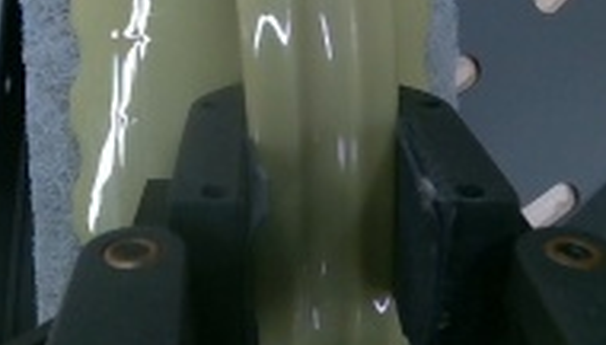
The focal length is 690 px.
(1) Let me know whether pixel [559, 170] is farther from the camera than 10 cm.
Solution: yep
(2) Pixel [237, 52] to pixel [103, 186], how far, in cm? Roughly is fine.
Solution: 3 cm
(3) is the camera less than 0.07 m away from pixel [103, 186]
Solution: nope
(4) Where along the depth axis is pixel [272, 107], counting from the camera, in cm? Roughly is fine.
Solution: 9 cm
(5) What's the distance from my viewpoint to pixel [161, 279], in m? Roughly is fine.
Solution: 0.07 m
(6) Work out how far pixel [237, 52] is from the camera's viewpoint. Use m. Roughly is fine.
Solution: 0.09 m
